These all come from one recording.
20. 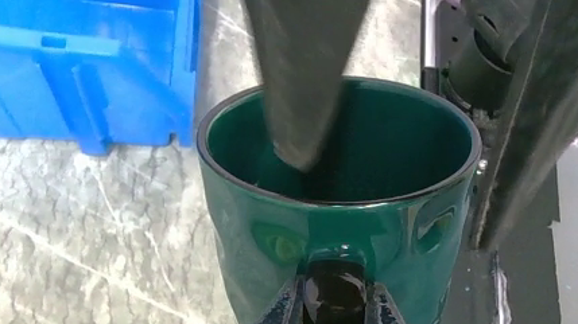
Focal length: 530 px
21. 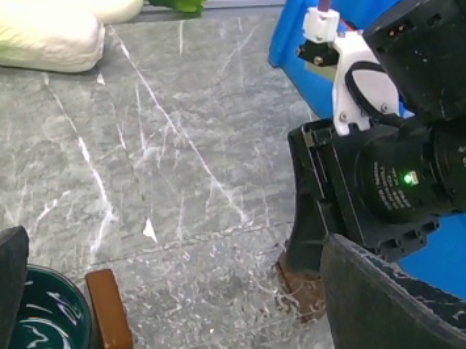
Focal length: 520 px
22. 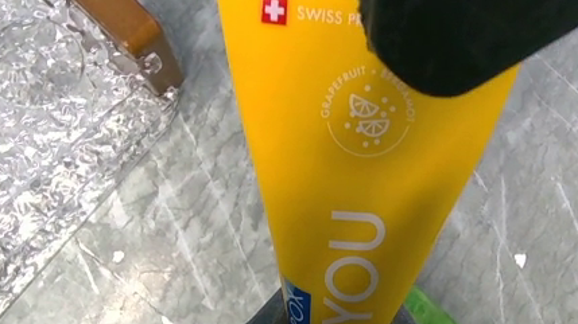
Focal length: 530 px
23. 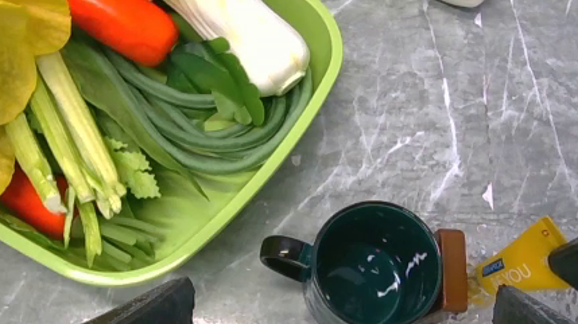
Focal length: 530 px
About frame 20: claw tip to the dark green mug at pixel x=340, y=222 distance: 2.3 cm
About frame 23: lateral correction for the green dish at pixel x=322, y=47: left 3.0 cm
